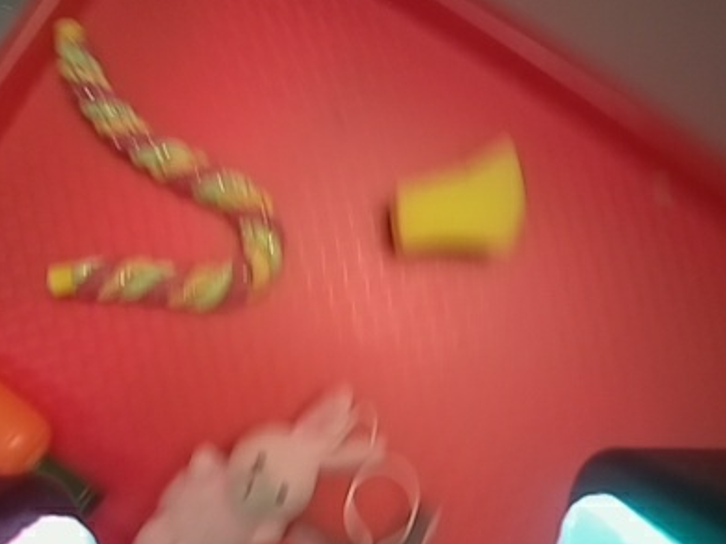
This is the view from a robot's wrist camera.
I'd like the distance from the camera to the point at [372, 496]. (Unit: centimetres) Somewhere near 26.6cm.
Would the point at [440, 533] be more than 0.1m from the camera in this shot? Yes.
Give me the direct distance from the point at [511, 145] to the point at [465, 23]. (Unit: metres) Roughly 0.060m.
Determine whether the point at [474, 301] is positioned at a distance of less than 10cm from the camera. No.
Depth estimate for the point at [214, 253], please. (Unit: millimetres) Close to 269mm.
